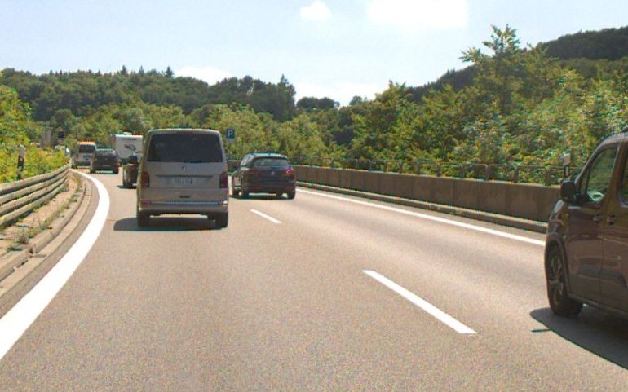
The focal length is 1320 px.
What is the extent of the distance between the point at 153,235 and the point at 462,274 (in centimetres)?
842

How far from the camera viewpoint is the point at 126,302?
13.4 meters

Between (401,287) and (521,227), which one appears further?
(521,227)

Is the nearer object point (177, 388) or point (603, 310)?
point (177, 388)

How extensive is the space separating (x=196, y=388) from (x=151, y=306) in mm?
4488

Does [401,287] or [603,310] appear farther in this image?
[401,287]

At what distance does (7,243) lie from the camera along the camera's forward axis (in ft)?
63.5

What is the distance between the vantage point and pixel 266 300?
13.7m

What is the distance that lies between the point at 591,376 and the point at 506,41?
54012mm

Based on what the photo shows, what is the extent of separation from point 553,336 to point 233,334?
2712mm

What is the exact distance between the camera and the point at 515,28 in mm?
62515

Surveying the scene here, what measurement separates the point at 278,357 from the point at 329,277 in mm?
6343

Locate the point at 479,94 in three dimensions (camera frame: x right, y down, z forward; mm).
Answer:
(7780, -4569, 62279)

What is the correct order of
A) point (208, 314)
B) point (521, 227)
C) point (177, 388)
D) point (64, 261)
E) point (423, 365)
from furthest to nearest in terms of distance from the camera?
1. point (521, 227)
2. point (64, 261)
3. point (208, 314)
4. point (423, 365)
5. point (177, 388)

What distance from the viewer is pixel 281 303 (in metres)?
13.5

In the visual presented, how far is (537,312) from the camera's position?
43.3 feet

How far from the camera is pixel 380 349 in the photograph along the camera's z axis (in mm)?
10448

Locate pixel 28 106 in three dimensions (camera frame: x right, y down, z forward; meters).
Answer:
(-13.14, -3.92, 59.86)

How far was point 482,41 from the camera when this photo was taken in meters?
62.1

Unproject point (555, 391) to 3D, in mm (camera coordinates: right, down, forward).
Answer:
(1564, 1208, 8727)

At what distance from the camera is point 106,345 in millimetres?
10349

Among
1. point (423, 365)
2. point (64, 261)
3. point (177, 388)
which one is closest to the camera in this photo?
point (177, 388)

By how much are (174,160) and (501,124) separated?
3068cm
